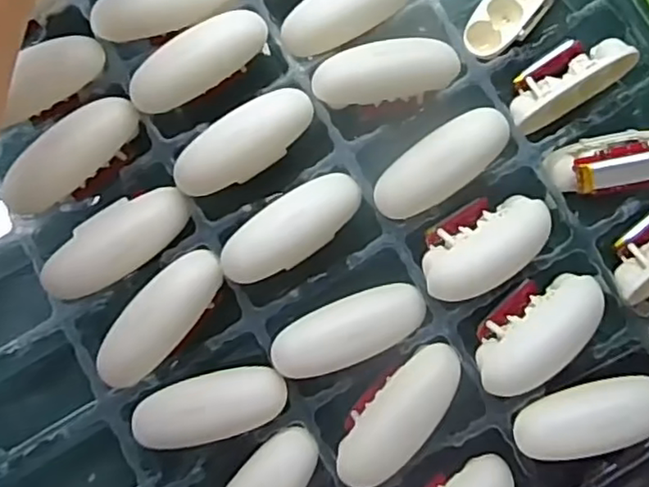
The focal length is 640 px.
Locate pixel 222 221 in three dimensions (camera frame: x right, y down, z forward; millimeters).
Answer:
(-44, -11, 292)

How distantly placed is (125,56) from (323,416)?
188 mm

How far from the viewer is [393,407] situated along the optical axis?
0.280 m

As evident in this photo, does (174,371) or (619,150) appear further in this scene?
(174,371)

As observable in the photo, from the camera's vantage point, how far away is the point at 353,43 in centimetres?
28.6

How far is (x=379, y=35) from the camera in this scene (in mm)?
285

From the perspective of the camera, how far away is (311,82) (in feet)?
0.943

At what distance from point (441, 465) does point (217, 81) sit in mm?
201

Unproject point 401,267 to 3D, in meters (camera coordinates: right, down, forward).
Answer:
(0.035, 0.010, 0.282)

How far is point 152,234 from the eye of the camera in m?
0.298

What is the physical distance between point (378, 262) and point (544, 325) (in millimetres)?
77

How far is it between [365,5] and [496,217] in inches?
4.48

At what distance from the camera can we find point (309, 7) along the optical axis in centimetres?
28.1

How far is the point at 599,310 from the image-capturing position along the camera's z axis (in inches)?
10.70

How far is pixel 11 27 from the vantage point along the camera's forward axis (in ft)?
0.785

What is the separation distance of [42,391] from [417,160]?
209 mm

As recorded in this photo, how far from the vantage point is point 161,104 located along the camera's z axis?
0.295 meters

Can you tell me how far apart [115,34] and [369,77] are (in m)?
0.119

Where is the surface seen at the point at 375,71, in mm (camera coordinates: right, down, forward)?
(24, -79, 284)
